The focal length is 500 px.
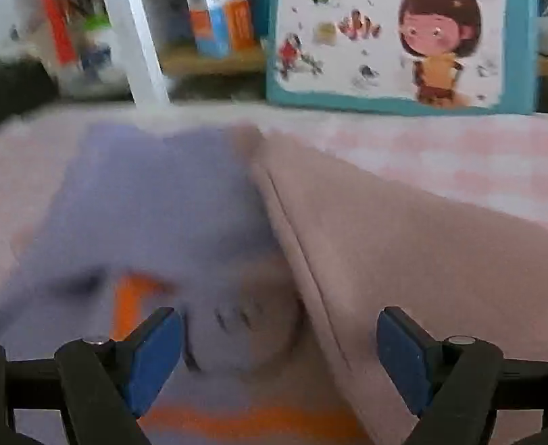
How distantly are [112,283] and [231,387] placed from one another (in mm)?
93

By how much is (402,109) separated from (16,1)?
76.6 centimetres

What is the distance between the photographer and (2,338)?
0.25m

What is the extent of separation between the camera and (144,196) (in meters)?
0.32

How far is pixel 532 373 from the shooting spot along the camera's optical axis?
0.08 meters

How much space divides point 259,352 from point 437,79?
10.99 inches

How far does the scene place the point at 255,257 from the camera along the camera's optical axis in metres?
0.26

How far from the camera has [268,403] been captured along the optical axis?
0.20m

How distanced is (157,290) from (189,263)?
25 mm

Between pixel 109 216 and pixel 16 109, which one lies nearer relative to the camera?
pixel 109 216

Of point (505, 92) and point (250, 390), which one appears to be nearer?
point (250, 390)

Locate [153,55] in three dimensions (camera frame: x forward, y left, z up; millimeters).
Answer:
(543, 139, 189)

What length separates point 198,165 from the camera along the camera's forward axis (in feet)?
1.10

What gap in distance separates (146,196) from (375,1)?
0.836ft

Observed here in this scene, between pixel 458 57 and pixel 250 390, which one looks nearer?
pixel 250 390

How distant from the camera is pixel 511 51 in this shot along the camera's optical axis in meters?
0.35

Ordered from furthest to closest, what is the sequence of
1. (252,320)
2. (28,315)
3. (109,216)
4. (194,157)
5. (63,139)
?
(63,139)
(194,157)
(109,216)
(28,315)
(252,320)

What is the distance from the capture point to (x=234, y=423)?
0.616ft

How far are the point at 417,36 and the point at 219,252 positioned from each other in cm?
25.3

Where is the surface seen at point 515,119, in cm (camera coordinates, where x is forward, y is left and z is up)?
(35.5, -18.8, 7.9)

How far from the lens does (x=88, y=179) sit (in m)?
0.33

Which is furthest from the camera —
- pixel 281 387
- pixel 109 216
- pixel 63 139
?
pixel 63 139

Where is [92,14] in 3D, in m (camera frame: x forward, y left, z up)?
(0.746, 0.301, 0.341)
